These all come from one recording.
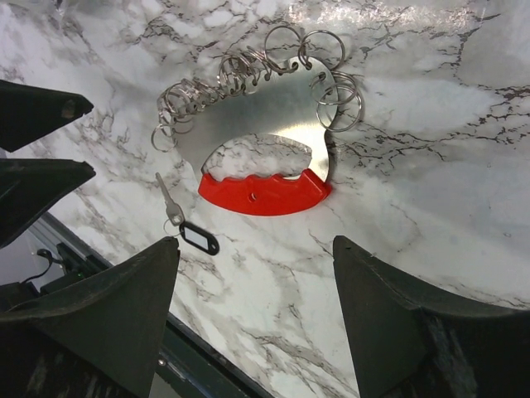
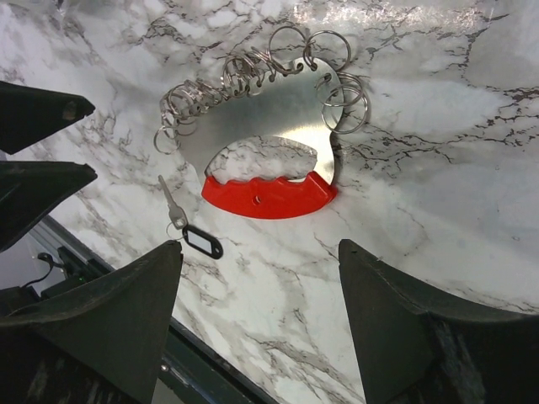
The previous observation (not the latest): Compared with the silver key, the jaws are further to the right in the image.
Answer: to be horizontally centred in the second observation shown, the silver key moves right.
